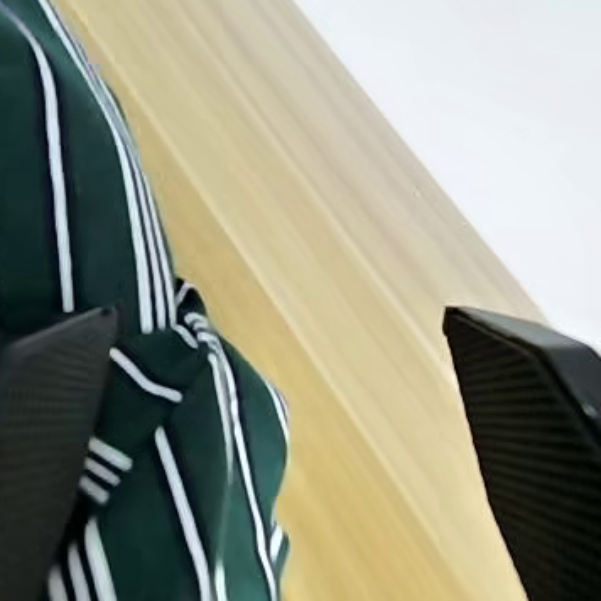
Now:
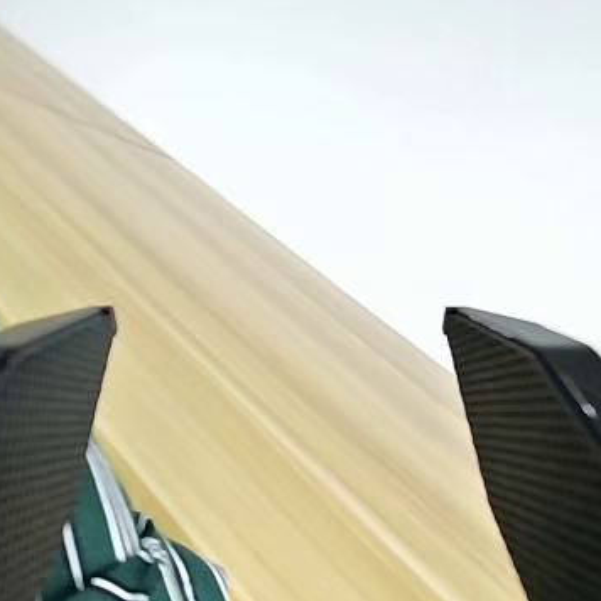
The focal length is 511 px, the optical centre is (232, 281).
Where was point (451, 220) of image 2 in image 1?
[589, 86]
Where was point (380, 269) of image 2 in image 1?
[482, 130]
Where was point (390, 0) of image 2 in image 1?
out of view
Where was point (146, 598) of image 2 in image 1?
moved
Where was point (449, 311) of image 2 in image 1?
on the gripper
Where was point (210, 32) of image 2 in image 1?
out of view
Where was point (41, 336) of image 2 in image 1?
on the gripper
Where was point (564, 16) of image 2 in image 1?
out of view
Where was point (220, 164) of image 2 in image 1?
out of view
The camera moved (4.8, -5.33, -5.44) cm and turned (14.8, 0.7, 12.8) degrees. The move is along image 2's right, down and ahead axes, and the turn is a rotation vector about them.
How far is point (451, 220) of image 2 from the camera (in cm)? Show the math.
Match in image 1: (589, 86)
Lens distortion: small
Without the rotation = (589, 86) rotated by (-14.8, -0.7, -12.8) degrees = (519, 161)
Disparity in x = 519 - 451 = 68 px
Pixels from centre = 519 - 232 = 287 px
Depth = (focal length × move right - pixels from centre × move ahead) / disparity = (511 × 4.8 - 287 × (-5.44)) / 68 = (2452.8 - (-1561.28)) / 68 = 4014.08 / 68 = 59.0 cm
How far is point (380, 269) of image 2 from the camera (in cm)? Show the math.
Match in image 1: (482, 130)
Lens distortion: small
Without the rotation = (482, 130) rotated by (-14.8, -0.7, -12.8) degrees = (438, 218)
Disparity in x = 438 - 380 = 58 px
Pixels from centre = 438 - 232 = 206 px
Depth = (focal length × move right - pixels from centre × move ahead) / disparity = (511 × 4.8 - 206 × (-5.44)) / 58 = (2452.8 - (-1120.64)) / 58 = 3573.44 / 58 = 61.6 cm
